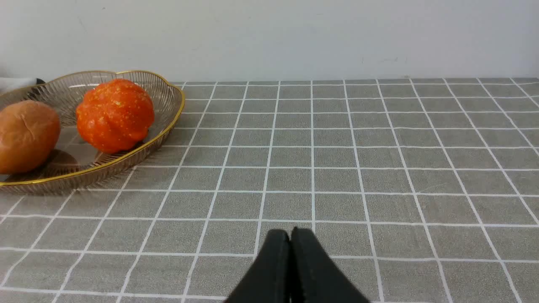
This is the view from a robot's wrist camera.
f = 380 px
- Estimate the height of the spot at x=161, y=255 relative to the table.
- It's 0.0cm up.
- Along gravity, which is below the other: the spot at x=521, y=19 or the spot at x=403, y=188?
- It's the spot at x=403, y=188.
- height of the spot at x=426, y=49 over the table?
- Its height is 4.1cm.
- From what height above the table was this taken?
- The camera is at 24.6cm.
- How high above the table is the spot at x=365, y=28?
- It's 7.4cm up.
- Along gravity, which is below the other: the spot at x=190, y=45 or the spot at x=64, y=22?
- The spot at x=190, y=45 is lower.
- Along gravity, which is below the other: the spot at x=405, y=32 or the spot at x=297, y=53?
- It's the spot at x=297, y=53.
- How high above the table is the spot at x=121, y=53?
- Its height is 4.4cm.
